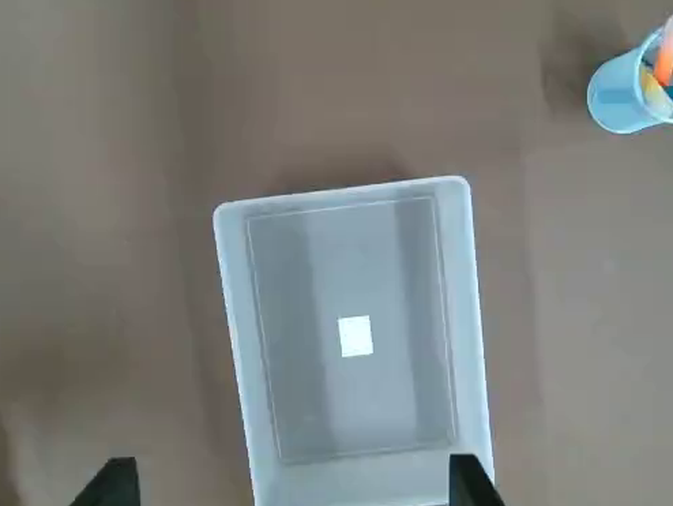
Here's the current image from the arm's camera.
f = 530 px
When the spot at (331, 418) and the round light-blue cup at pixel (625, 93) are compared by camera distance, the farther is the spot at (331, 418).
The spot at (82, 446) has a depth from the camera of 61.0 centimetres.
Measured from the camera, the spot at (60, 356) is 60.0 centimetres away.
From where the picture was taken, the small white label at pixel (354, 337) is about 60.0 centimetres away.
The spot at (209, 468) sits 61.3 centimetres from the camera.
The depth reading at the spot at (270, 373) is 60.3 centimetres.
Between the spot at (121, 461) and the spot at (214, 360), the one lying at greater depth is the spot at (214, 360).
